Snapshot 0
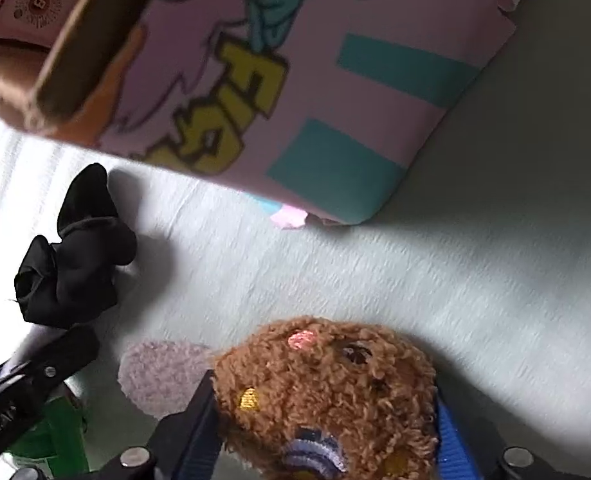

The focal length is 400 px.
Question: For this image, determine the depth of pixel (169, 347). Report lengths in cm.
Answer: 14.7 centimetres

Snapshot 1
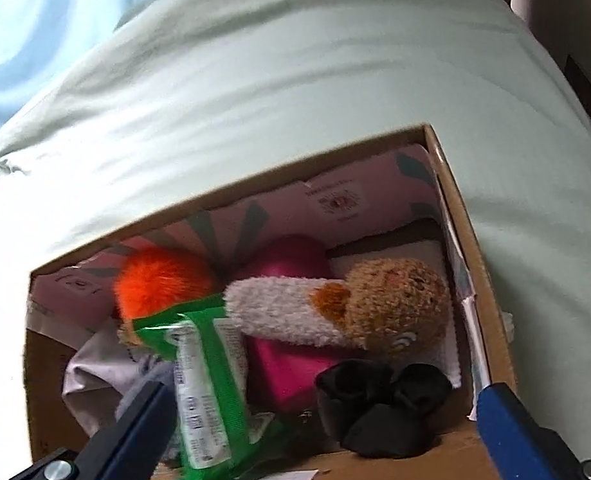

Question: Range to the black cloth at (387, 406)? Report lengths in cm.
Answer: 18.3 centimetres

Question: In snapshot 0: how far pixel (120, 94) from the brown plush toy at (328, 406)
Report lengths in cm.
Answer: 8.1 centimetres

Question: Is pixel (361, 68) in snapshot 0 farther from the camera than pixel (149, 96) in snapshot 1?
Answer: no

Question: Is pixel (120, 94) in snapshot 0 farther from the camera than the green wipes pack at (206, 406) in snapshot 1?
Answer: no

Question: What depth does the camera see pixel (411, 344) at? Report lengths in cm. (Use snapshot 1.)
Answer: 19.8 centimetres

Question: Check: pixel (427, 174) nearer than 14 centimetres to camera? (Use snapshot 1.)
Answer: no

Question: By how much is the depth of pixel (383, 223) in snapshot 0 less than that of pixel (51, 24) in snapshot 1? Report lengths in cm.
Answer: 58.1 centimetres

